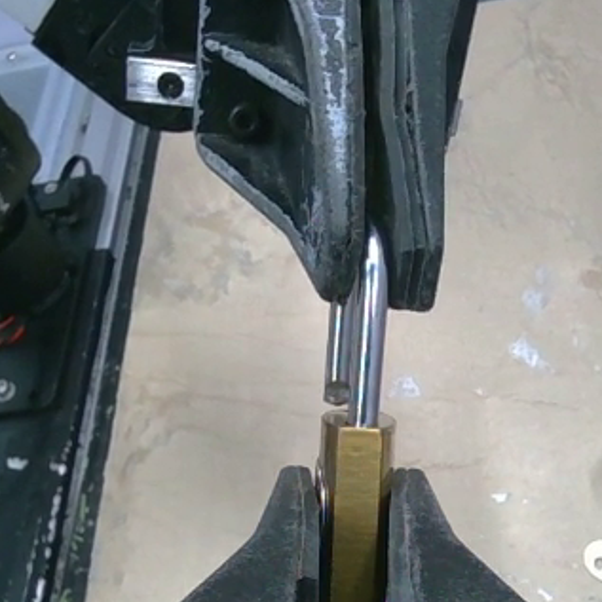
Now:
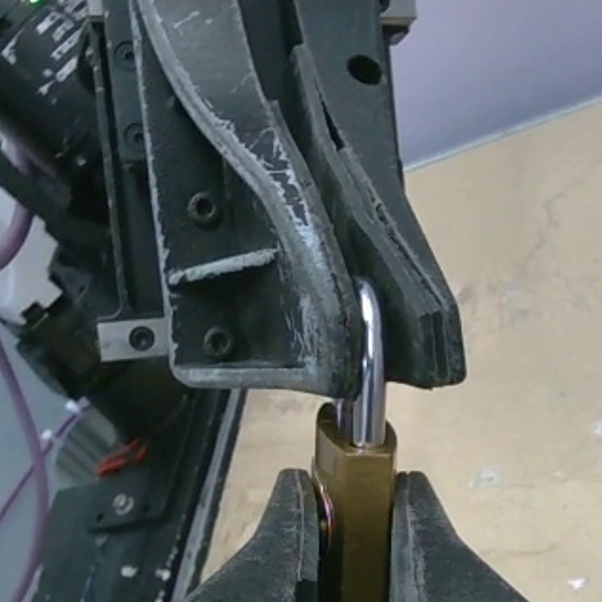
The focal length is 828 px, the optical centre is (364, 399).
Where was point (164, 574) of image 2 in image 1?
[59, 468]
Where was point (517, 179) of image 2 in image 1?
hidden
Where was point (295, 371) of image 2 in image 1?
moved
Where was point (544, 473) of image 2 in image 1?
[465, 389]
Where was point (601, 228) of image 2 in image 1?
[514, 140]
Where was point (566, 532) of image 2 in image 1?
[489, 448]
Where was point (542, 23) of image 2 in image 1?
out of view
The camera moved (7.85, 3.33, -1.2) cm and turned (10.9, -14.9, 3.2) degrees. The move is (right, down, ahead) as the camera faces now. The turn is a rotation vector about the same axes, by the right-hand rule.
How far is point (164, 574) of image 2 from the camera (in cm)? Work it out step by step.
In image 1: (59, 468)
Lens distortion: small
Without the rotation = (59, 468) rotated by (-10.9, 14.9, -3.2) degrees = (289, 634)
Parallax in x = 289 - 164 = 125 px
Pixels from centre = 289 - 364 = -75 px
Depth = (focal length * move right - pixels from centre * move ahead) / parallax = (828 * 7.85 - (-75) * (-1.2)) / 125 = (6499.8 - 90) / 125 = 6409.8 / 125 = 51.3 cm
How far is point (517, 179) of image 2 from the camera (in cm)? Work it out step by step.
In image 1: hidden, so can't triangulate
Depth by eye ~ 62.1 cm
